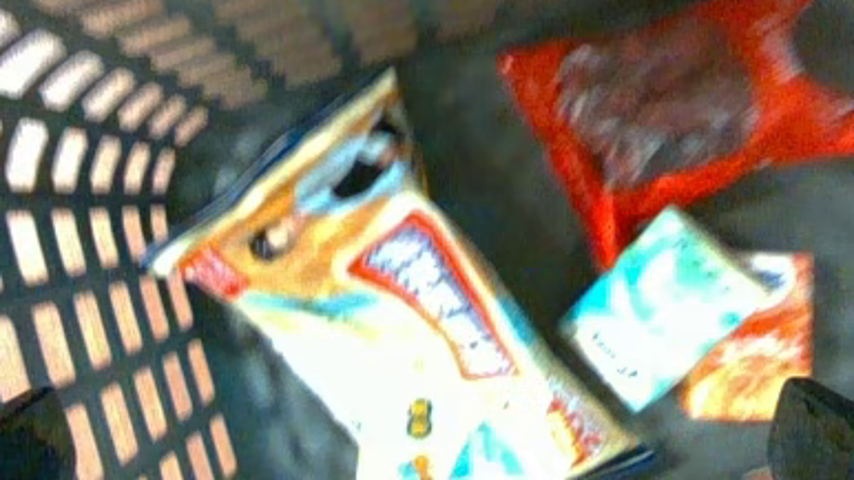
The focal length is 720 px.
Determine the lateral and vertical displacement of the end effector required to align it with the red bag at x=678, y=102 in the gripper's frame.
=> The gripper should go 10.4 cm right and 3.4 cm down.
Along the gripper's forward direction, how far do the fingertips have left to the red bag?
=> It's 21.0 cm.
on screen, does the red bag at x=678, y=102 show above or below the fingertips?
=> In the image, the red bag at x=678, y=102 is above the fingertips.
